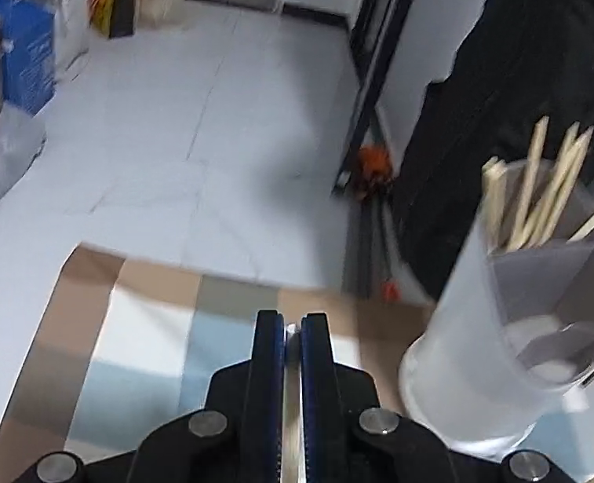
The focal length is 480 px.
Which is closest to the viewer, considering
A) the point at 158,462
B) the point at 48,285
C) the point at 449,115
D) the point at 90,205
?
the point at 158,462

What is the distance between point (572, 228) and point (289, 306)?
0.217 metres

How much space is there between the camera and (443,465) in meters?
0.066

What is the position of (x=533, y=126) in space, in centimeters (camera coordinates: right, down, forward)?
(23.7, -11.1, 43.1)

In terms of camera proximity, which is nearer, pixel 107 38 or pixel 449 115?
pixel 449 115

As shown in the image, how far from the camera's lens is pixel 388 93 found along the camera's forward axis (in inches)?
55.55

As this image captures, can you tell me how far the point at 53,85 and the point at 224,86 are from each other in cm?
55.4

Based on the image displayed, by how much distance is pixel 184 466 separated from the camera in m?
0.069

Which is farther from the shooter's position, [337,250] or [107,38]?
[107,38]

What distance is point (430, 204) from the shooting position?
0.591 metres

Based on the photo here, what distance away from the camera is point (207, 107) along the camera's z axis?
4.584 feet

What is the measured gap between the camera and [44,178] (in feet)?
3.288

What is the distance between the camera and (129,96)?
4.398ft

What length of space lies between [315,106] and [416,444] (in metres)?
1.560

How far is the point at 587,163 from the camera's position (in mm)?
442

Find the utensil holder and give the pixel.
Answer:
[517,327]

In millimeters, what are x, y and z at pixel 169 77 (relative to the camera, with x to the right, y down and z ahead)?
(-421, -536, 1486)

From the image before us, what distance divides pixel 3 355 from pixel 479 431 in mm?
721
